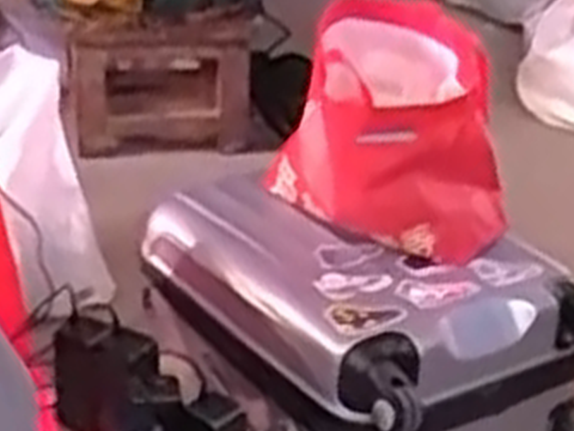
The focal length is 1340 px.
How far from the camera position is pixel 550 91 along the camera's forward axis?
2.571 meters

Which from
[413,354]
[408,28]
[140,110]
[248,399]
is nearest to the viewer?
[413,354]

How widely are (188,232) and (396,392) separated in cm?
38.8

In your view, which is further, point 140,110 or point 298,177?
point 140,110

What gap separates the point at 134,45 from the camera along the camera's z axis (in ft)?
7.645

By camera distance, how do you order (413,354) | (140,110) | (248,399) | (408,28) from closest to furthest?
(413,354) → (248,399) → (408,28) → (140,110)

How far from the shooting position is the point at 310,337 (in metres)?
1.395

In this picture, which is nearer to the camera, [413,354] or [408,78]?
[413,354]

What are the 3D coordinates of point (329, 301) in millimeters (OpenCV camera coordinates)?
(44, 90, 1413)

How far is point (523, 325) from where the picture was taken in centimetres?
143.2

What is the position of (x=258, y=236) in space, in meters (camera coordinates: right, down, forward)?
(-0.032, 0.024, 1.567)

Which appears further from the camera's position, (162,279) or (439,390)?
(162,279)

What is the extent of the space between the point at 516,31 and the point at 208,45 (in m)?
0.833

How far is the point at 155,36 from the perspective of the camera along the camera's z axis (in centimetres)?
229.6

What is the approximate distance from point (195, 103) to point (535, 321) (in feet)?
3.506

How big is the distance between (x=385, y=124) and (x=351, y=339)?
229 millimetres

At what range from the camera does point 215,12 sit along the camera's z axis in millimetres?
2166

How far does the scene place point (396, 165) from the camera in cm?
139.9

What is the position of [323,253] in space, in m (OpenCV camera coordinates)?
(0.041, 0.042, 1.501)

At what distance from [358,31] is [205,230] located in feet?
1.121

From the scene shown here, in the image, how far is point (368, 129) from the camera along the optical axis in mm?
1417

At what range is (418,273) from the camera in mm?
1490

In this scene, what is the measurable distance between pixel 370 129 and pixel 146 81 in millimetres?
1124
